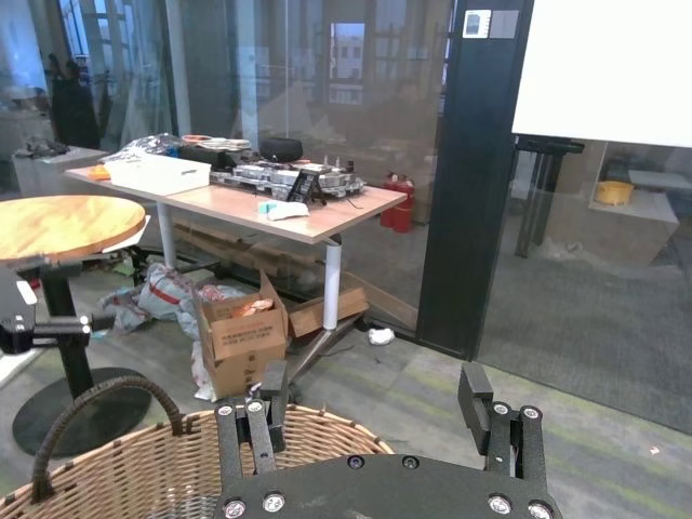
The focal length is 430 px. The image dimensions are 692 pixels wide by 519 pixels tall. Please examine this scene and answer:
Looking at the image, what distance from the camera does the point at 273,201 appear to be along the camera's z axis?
1553 mm

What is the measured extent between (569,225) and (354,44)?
111.2cm

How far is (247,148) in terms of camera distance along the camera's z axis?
6.306 feet

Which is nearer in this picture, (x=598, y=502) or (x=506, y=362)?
(x=598, y=502)

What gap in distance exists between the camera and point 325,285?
69.08 inches

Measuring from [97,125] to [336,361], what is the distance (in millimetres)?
2315

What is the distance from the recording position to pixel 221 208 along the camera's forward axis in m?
1.485

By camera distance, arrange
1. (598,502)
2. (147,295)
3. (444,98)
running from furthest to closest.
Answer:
1. (147,295)
2. (444,98)
3. (598,502)

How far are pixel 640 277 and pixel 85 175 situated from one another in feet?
7.148

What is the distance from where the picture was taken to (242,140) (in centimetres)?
203.4

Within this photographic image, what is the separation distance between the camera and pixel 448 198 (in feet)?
5.657

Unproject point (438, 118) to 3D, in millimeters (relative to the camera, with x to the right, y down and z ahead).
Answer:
(364, -565, 1675)

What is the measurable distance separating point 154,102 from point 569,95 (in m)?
2.213

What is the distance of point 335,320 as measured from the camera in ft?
5.968

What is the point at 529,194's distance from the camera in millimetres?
1588

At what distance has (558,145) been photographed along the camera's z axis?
148.2 centimetres

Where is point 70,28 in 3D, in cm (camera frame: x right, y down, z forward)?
(-172.2, -146.0, 264.3)

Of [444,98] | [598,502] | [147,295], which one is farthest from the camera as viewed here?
[147,295]

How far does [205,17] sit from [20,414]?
75.77 inches

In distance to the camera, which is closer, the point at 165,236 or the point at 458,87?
the point at 458,87

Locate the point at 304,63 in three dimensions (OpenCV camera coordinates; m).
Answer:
(-0.187, -0.892, 1.908)

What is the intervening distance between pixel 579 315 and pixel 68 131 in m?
3.309

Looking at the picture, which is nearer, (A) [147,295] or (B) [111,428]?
(B) [111,428]
